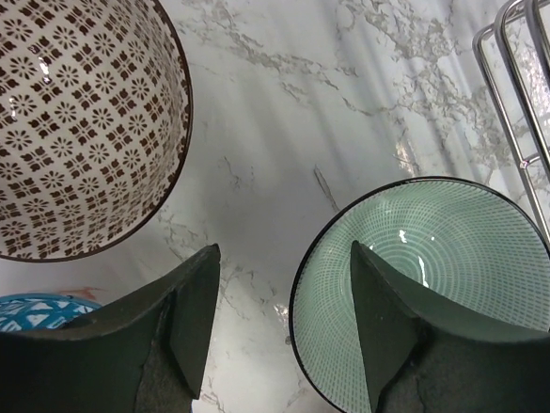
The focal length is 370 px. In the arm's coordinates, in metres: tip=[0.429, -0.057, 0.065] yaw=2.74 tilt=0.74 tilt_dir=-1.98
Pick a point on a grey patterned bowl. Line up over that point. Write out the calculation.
Grey patterned bowl: pixel (87, 89)
Spot straight below the gripper: (284, 226)
Error right in the picture ~ -0.094 m
Error up in the picture ~ 0.070 m
Picture right, in the arm's axes = (cos(yaw), sin(yaw)) = (cos(2.74), sin(2.74)) = (-0.920, 0.391)
Picture up, in the arm's axes = (-sin(yaw), cos(yaw)) = (-0.391, -0.920)
Move = error right * picture right + error up * picture up = -0.094 * (-0.920, 0.391) + 0.070 * (-0.391, -0.920) = (0.059, -0.101) m
Target = tip + move = (0.429, -0.057) + (0.059, -0.101) = (0.488, -0.158) m
Length of the move = sqrt(0.059**2 + (-0.101)**2) = 0.117 m
Lined up already (within 0.02 m)? 0.117 >= 0.02, so no
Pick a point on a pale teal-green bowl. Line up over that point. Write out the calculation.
Pale teal-green bowl: pixel (457, 237)
Spot straight below the gripper: (284, 226)
Error right in the picture ~ 0.085 m
Error up in the picture ~ -0.002 m
Picture right, in the arm's axes = (cos(yaw), sin(yaw)) = (cos(2.74), sin(2.74)) = (-0.920, 0.391)
Picture up, in the arm's axes = (-sin(yaw), cos(yaw)) = (-0.391, -0.920)
Move = error right * picture right + error up * picture up = 0.085 * (-0.920, 0.391) + (-0.002) * (-0.391, -0.920) = (-0.077, 0.035) m
Target = tip + move = (0.429, -0.057) + (-0.077, 0.035) = (0.352, -0.022) m
Length of the move = sqrt((-0.077)**2 + 0.035**2) = 0.085 m
Lined up already (within 0.02 m)? 0.085 >= 0.02, so no
